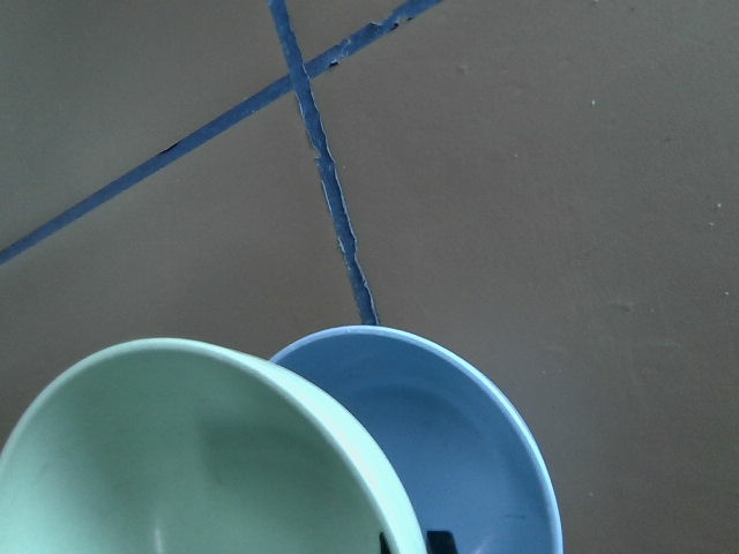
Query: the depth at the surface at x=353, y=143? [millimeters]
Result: It's 269mm away.
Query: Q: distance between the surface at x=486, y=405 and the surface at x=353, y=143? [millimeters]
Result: They're about 141mm apart.
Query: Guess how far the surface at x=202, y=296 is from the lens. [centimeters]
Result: 30.7cm from the camera.
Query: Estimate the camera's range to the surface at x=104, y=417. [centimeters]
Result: Roughly 18.4cm from the viewpoint.
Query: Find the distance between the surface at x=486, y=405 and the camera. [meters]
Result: Looks like 0.223m.
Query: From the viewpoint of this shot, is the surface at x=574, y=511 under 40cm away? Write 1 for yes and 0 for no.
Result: 1
